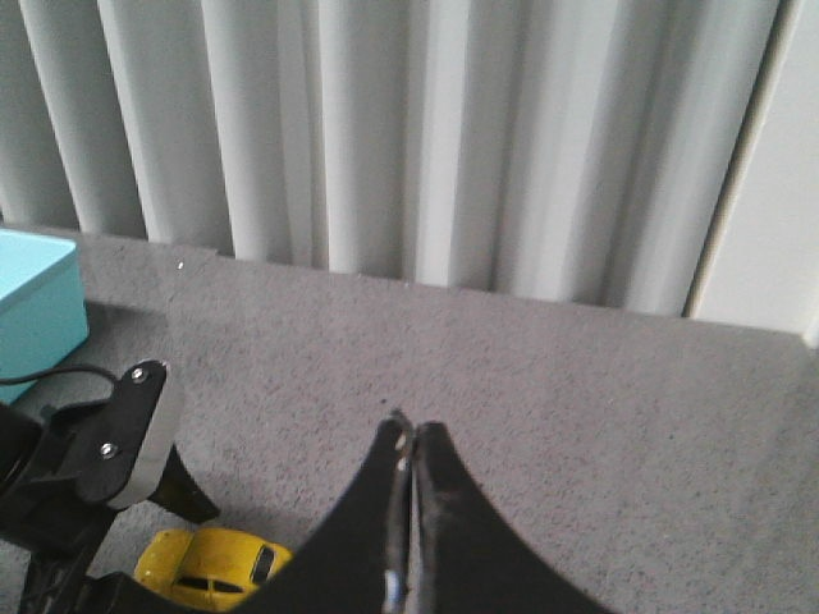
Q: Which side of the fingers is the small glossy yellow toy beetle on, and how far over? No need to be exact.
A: 12 centimetres to the left.
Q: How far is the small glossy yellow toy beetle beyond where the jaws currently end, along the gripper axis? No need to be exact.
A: 20 centimetres.
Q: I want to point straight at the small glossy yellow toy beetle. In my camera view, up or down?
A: Down.
